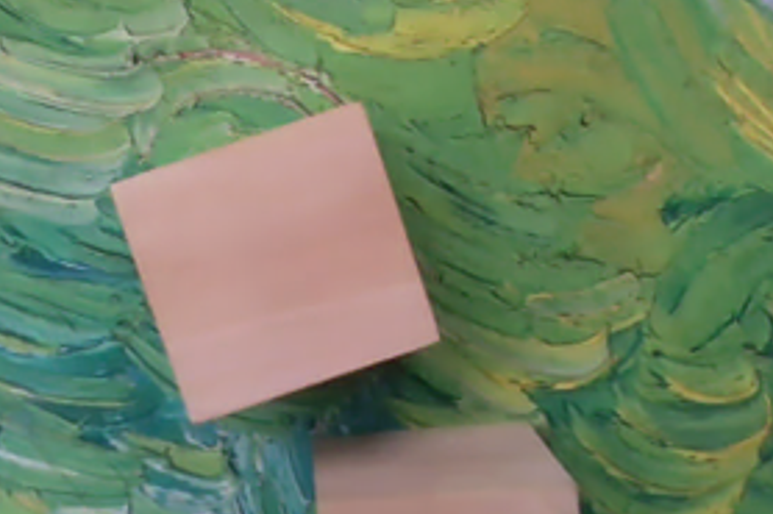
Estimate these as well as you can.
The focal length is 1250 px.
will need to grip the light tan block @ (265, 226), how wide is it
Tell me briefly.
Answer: About 0.059 metres across.
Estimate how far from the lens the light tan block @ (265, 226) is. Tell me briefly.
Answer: Somewhere near 0.282 metres.
